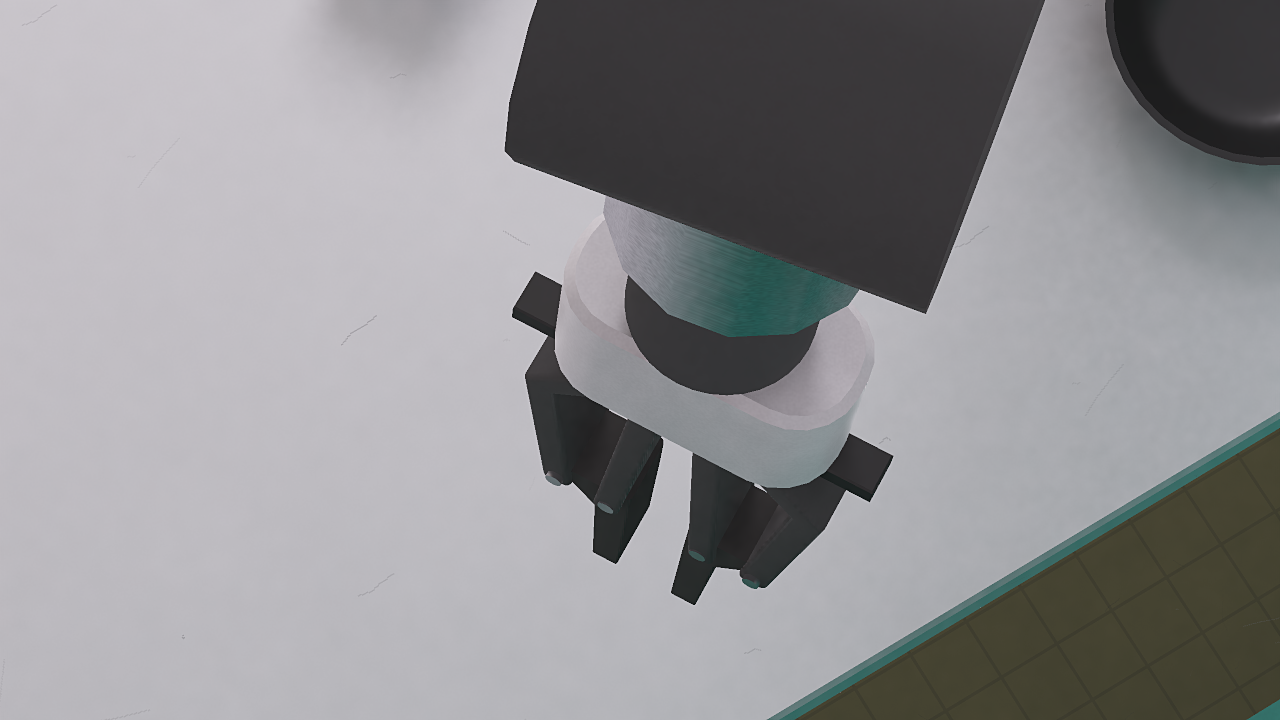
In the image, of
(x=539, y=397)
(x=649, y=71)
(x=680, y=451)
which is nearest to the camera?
(x=649, y=71)

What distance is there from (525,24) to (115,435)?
0.21 meters

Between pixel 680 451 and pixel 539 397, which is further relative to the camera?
pixel 680 451

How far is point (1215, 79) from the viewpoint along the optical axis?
1.23 m

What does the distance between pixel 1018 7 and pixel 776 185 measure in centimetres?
5.4

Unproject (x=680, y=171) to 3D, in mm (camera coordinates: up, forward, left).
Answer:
(35, 622, -7)

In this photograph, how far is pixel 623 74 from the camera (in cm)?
61.3

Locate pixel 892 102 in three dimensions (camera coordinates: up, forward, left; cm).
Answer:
(4.6, 60.5, -4.5)

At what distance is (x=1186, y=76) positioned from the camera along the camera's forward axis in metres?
1.23

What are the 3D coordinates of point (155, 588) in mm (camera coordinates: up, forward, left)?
(-80, 1185, 169)

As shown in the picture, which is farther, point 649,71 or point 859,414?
point 859,414

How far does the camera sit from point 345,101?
123.1 cm

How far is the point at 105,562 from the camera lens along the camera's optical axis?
1.19 m

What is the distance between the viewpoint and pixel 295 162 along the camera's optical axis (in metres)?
1.23

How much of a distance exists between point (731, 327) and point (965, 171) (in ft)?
0.33

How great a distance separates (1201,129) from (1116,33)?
4.6 cm

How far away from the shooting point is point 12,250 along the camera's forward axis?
121.6cm

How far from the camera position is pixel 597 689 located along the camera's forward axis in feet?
3.86

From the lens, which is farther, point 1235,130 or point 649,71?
point 1235,130

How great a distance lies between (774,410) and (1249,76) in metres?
0.53

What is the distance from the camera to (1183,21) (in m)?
1.24

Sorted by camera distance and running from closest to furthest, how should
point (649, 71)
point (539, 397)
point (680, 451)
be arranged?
point (649, 71)
point (539, 397)
point (680, 451)

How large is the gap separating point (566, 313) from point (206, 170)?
485mm
